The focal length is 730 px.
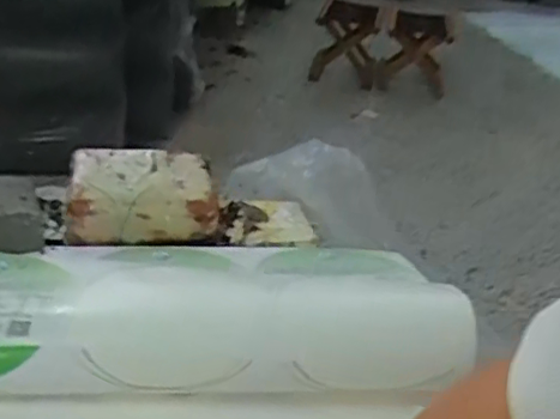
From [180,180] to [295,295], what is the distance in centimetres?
19.9

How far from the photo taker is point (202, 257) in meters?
0.684

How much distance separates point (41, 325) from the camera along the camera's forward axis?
55.3cm

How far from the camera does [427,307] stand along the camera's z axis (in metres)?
0.601

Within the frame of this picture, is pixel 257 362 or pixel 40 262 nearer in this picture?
pixel 257 362

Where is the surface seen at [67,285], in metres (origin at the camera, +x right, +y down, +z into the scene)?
(-0.177, 0.064, 0.602)

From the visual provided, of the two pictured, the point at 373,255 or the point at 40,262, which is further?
the point at 373,255

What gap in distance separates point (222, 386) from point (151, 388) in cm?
5.5

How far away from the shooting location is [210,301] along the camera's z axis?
0.605 m

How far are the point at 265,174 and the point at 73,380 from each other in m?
0.460

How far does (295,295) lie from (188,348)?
4.11 inches

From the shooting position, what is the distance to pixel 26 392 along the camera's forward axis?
21.43 inches

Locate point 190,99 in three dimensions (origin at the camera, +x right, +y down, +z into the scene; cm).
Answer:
(-31.8, -38.7, 255.7)

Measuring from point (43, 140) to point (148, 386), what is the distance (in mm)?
1638

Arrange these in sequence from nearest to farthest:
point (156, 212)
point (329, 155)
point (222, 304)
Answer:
point (222, 304)
point (156, 212)
point (329, 155)

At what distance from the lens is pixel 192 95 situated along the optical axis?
2.637 metres

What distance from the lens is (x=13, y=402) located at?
53.9cm

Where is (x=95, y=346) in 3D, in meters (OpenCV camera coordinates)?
(-0.141, 0.105, 0.551)

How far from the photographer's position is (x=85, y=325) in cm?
57.2

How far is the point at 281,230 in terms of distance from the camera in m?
0.788

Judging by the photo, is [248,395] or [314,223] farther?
[314,223]

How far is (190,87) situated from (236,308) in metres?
2.156

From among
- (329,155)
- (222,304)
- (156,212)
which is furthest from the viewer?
(329,155)
